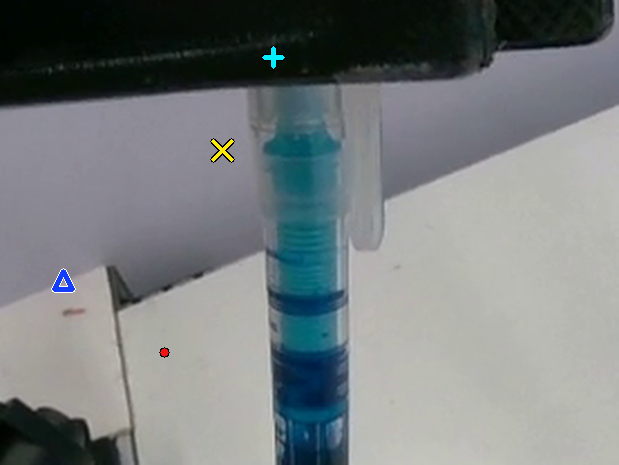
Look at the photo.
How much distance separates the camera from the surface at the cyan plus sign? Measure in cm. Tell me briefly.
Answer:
Around 8.5 centimeters.
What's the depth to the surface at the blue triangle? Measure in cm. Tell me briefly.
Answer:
The camera is 78.4 centimeters from the surface at the blue triangle.
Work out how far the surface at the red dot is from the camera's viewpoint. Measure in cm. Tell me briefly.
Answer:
It's roughly 69.8 centimeters from the lens.
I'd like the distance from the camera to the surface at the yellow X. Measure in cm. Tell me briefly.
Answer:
It's roughly 74.8 centimeters from the lens.
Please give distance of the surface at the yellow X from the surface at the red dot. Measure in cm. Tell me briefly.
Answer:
About 17.4 centimeters, straight-line.
